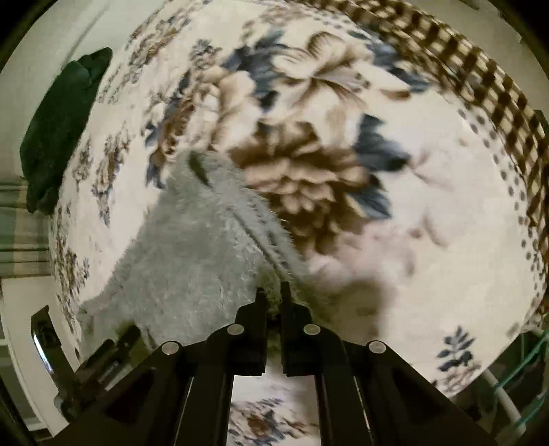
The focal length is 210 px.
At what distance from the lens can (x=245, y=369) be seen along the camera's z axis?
0.207 feet

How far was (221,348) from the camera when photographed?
2.50 inches

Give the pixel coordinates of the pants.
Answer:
(192, 254)

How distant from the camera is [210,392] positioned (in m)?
0.044

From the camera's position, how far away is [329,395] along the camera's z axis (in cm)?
4.1

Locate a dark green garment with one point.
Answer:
(58, 137)
